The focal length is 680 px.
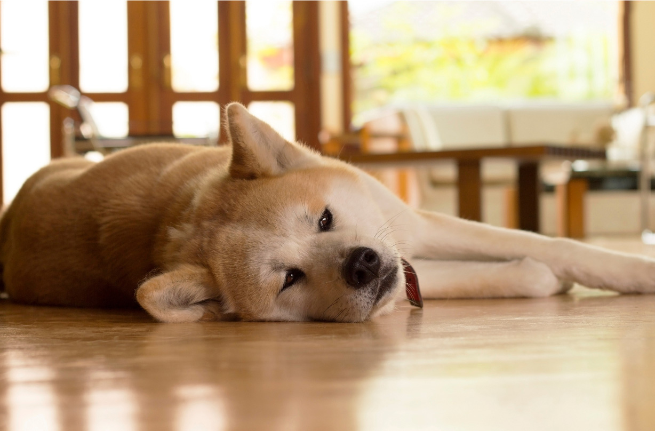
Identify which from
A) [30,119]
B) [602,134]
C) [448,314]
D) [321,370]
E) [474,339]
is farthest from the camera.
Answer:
[30,119]

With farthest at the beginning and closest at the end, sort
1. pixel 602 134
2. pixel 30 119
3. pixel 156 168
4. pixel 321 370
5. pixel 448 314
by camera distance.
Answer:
pixel 30 119
pixel 602 134
pixel 156 168
pixel 448 314
pixel 321 370

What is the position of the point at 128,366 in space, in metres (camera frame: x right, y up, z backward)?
(-0.35, -0.26, -1.19)

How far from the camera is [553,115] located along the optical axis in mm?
9188

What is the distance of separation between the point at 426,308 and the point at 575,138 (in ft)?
24.6

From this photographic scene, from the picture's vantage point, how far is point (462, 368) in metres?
1.09

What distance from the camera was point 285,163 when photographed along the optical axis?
1.95 m

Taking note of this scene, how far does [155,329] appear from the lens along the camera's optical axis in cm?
160

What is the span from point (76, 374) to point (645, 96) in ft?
26.1

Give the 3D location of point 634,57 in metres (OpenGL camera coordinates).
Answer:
(4.87, 2.50, -10.81)

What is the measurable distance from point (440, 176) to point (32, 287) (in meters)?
6.16

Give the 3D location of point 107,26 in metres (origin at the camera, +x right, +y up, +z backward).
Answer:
(-3.30, 2.84, -10.23)

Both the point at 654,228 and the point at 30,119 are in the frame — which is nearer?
the point at 654,228

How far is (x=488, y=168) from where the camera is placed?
8.12 m

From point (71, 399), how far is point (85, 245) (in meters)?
1.14

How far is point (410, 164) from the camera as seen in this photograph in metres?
4.86

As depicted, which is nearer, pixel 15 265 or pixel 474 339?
pixel 474 339

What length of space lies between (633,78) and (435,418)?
37.0ft

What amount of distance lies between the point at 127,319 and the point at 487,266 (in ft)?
3.66

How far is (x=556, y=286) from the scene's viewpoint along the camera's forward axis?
84.4 inches

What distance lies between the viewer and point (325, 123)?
422 inches

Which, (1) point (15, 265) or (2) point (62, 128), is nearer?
(1) point (15, 265)

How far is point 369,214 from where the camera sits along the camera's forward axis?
1921 mm
